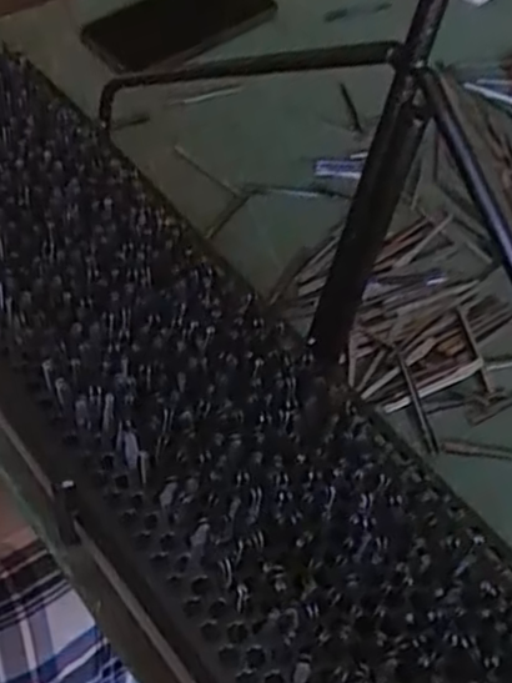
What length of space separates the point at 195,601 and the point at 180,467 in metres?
0.057

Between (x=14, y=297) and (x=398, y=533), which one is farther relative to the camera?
(x=14, y=297)

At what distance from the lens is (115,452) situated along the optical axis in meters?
0.360

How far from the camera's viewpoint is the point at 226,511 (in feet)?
1.111

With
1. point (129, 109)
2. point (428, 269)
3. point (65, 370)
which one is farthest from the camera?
point (129, 109)

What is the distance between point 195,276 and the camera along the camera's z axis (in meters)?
0.418

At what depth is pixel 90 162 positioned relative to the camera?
1.503ft

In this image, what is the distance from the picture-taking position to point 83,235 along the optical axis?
42.4 centimetres

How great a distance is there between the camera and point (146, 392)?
366 mm

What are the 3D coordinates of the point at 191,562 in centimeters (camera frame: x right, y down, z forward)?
(-2.7, 9.3, 33.6)

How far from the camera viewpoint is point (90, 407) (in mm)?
366

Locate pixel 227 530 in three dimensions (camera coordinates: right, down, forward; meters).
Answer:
(-0.012, 0.079, 0.336)

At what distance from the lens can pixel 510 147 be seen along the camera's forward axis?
64.0cm

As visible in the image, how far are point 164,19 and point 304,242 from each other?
28.3 cm

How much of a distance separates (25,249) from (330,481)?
0.198 m

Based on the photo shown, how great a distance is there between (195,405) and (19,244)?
13.6cm

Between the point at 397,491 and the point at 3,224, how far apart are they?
0.798 ft

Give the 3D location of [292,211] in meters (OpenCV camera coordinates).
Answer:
(0.026, -0.093, 0.581)

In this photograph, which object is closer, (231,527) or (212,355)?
(231,527)

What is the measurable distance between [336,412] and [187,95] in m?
0.362

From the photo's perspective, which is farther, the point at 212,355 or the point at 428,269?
the point at 428,269

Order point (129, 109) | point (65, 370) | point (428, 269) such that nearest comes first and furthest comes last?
point (65, 370)
point (428, 269)
point (129, 109)

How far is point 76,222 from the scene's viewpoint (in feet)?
1.406
